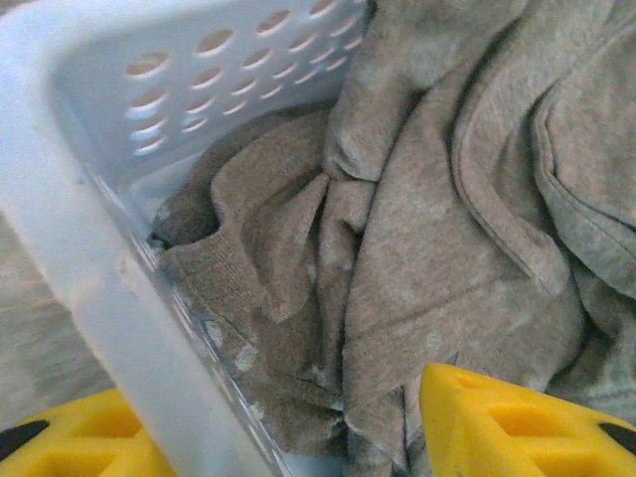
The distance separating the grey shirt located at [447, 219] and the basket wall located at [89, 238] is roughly 10.4 centimetres.
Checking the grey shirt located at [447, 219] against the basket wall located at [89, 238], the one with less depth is the basket wall.
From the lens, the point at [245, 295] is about 10.9 centimetres away.
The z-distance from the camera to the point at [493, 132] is 13.6 centimetres.
